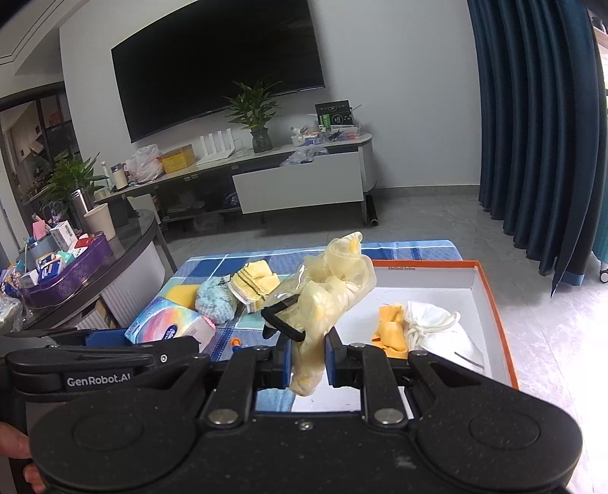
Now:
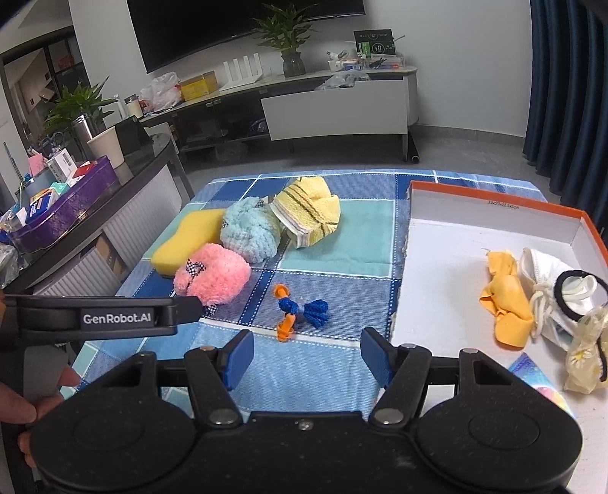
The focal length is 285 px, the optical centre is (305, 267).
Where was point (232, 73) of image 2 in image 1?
[207, 147]
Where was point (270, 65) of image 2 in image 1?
[242, 139]
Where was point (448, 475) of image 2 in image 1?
on the gripper
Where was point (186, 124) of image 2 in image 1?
[167, 195]
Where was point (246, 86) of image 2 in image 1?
[220, 161]
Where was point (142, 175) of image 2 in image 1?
[133, 251]
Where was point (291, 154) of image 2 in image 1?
[262, 224]
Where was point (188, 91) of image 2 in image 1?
[168, 163]
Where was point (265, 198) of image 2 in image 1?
[227, 277]
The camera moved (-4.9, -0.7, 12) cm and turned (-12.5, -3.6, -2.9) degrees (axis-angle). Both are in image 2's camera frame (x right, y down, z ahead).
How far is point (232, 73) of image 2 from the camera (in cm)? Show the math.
In image 1: (207, 147)
Lens distortion: too large to triangulate
Depth ≈ 122.8 cm
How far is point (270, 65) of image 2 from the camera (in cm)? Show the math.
In image 1: (242, 139)
Lens distortion: too large to triangulate
Depth ≈ 117.9 cm
